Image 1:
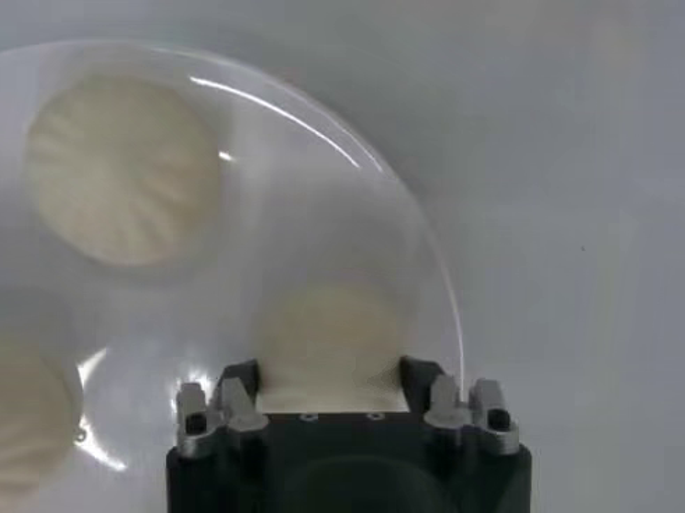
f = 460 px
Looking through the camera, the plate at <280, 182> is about 22.7 cm away.
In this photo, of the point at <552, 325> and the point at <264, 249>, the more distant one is the point at <552, 325>.
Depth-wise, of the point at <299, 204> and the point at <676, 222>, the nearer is the point at <299, 204>.
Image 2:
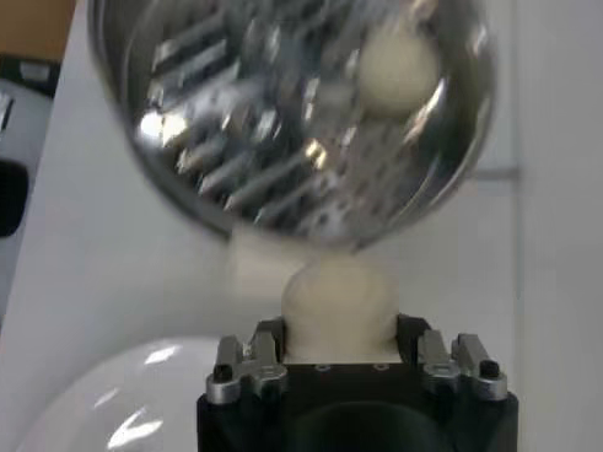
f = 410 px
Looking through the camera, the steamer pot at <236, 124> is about 34.6 cm away.
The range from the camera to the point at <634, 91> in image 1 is 29.2 cm.
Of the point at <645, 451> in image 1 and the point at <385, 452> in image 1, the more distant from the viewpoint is the point at <645, 451> in image 1.
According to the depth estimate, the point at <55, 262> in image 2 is 43.9 cm from the camera.
